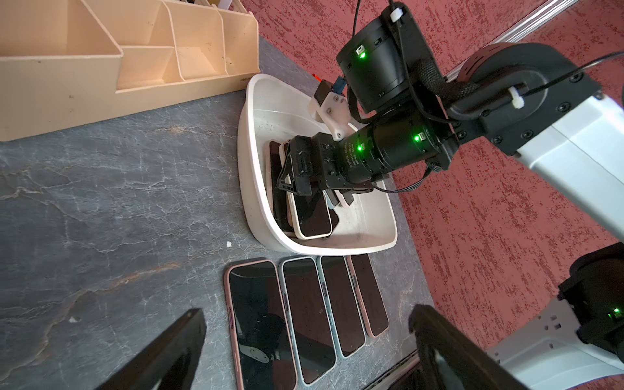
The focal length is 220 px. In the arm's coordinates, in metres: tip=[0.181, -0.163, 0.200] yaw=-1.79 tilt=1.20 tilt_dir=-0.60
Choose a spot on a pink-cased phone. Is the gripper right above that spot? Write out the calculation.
Pink-cased phone: pixel (230, 268)
Spot straight below the gripper: (173, 333)
Offset right in the picture ≈ 0.042 m
Offset up in the picture ≈ 0.064 m
Picture right, in the arm's axes = (cos(yaw), sin(yaw)) = (cos(-1.79), sin(-1.79)) = (-0.217, -0.976)
Picture up, in the arm's axes = (-sin(yaw), cos(yaw)) = (0.976, -0.217)
Move = offset right * picture right + offset up * picture up = 0.042 * (-0.217, -0.976) + 0.064 * (0.976, -0.217) = (0.053, -0.055) m
New position = tip + move = (0.181, -0.163) + (0.053, -0.055) = (0.234, -0.218) m
Length of the move = sqrt(0.053^2 + (-0.055)^2) = 0.076 m
Lined up (within 0.02 m)? 0.076 >= 0.02, so no
